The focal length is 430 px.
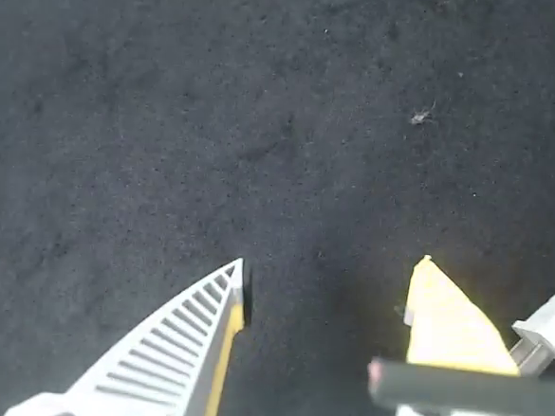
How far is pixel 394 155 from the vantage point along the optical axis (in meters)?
0.175

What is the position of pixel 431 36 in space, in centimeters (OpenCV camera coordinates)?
(6.3, -7.1, 18.0)

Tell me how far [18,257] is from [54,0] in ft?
0.372

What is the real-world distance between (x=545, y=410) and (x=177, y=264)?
5.27 inches

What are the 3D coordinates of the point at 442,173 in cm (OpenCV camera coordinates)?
(6.6, -1.4, 17.4)

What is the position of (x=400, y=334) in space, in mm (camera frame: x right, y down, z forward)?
(48, 49, 168)

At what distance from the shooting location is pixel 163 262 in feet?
0.577

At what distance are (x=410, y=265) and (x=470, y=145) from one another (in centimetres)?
5.4

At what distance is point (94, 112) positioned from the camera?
183mm

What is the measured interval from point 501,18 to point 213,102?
124 mm

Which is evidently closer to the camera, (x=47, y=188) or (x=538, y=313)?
(x=538, y=313)

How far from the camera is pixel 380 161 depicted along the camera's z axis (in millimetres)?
175

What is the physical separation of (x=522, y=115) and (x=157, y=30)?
155mm

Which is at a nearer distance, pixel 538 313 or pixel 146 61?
pixel 538 313

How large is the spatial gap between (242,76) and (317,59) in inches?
1.27

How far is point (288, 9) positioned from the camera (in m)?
0.184

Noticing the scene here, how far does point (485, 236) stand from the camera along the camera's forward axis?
17.1cm

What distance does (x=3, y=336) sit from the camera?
175mm

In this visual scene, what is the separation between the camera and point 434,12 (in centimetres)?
18.1

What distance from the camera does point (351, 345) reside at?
0.554 feet
